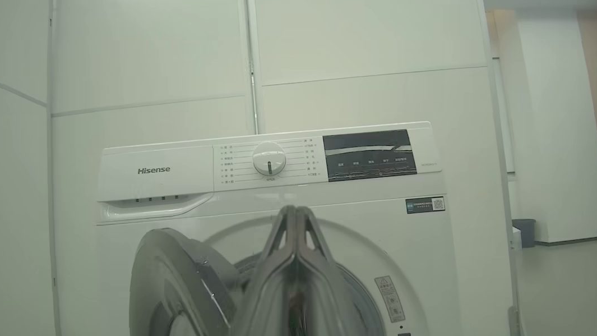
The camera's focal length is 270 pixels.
1. Can you see whether the surface at (583, 193) or the surface at (246, 67) is farther from the camera?
A) the surface at (246, 67) B) the surface at (583, 193)
B
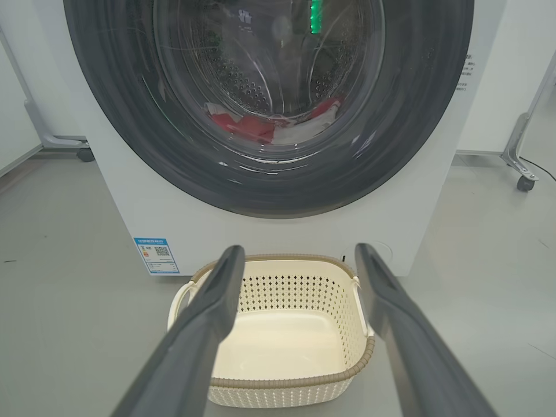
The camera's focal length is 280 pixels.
2. Can you see whether the surface at (91, 319) or the surface at (10, 75) is farther from the camera?
A) the surface at (91, 319) B) the surface at (10, 75)
B
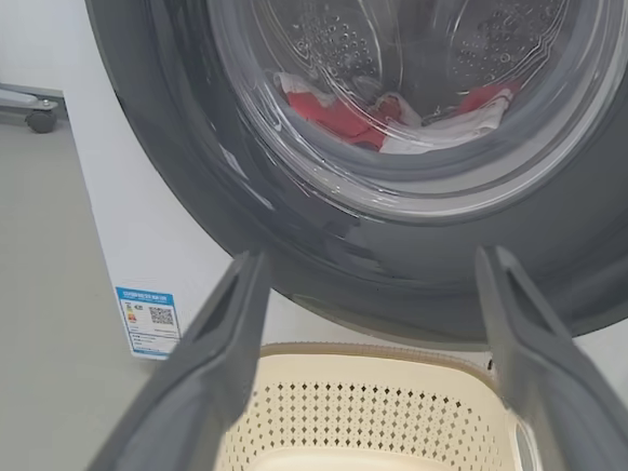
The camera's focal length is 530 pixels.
3. Can you see whether the surface at (596, 458) or the surface at (229, 94) is farther from the camera?
A) the surface at (229, 94) B) the surface at (596, 458)
A
